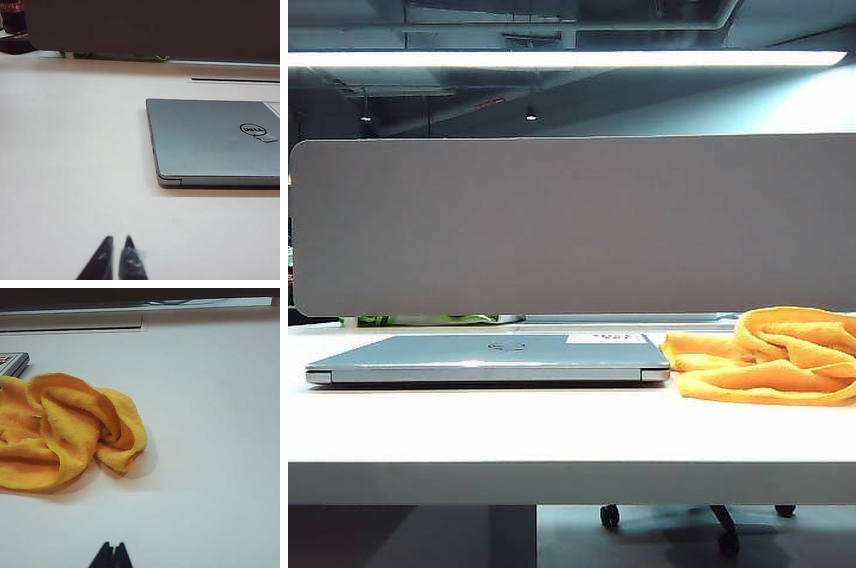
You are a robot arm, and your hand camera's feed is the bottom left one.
fingertip-to-rag at (52, 432) distance = 21.5 cm
